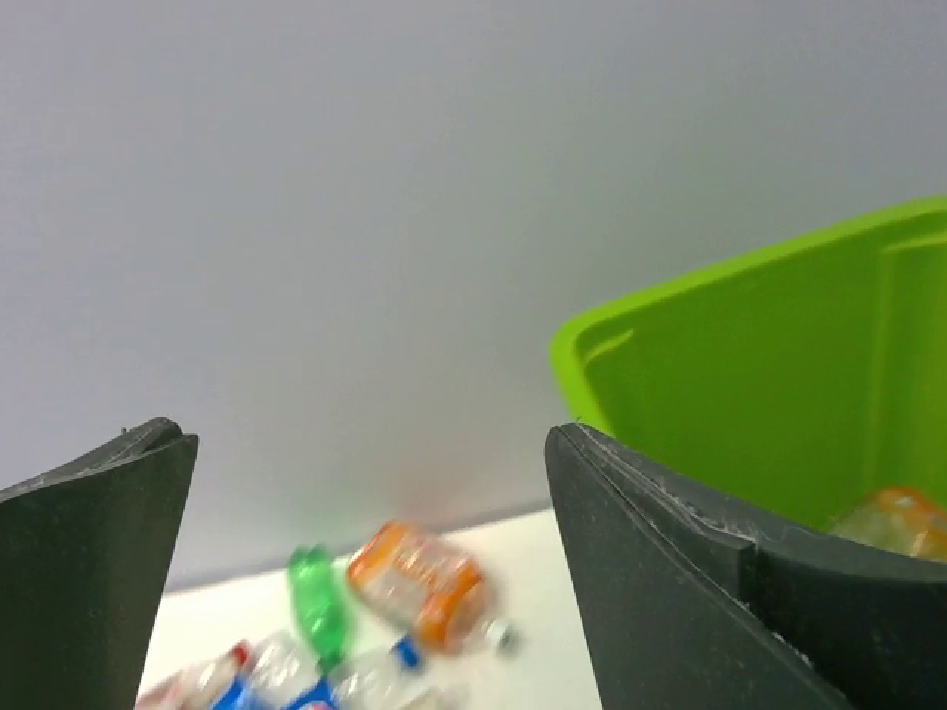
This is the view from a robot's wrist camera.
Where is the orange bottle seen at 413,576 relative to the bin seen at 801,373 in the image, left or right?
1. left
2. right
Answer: 1.
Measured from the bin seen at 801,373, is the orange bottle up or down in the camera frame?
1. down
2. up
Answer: 1.
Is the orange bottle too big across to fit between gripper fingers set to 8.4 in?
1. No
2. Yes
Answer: 1.
